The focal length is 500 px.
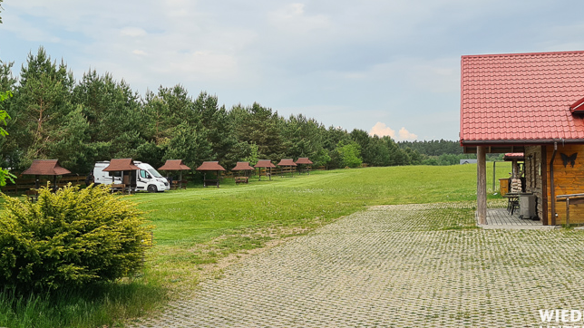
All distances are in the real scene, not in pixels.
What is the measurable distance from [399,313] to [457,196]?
26.6 meters

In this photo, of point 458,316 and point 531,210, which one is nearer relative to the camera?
point 458,316

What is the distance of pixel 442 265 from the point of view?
1027 centimetres

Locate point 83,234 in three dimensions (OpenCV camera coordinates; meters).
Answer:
(-3.14, 1.06, 7.57)

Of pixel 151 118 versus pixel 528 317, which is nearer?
pixel 528 317

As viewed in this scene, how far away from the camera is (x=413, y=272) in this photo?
9742 mm

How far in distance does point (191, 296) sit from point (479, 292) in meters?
4.68

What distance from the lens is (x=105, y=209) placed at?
8.11 m

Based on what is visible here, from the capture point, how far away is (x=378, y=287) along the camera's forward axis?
861cm

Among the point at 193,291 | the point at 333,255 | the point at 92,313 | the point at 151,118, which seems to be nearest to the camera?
the point at 92,313

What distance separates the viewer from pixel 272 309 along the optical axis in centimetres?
749

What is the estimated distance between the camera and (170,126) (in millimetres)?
54989

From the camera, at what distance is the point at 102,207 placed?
8.16 metres

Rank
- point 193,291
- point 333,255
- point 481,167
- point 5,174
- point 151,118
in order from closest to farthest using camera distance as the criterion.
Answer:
point 5,174, point 193,291, point 333,255, point 481,167, point 151,118

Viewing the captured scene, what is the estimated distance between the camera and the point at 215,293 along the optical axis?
854 cm

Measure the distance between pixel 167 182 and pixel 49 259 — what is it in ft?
109

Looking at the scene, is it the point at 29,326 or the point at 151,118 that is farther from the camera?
the point at 151,118

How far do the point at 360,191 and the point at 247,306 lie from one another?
32.6 metres

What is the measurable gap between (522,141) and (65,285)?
1365 centimetres

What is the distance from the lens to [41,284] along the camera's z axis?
7203 millimetres

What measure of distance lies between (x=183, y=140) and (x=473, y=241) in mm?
38795

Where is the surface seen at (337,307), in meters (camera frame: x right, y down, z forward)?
(0.68, 2.14, 7.47)

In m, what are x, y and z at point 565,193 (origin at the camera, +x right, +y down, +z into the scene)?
(8.71, 0.94, 15.96)
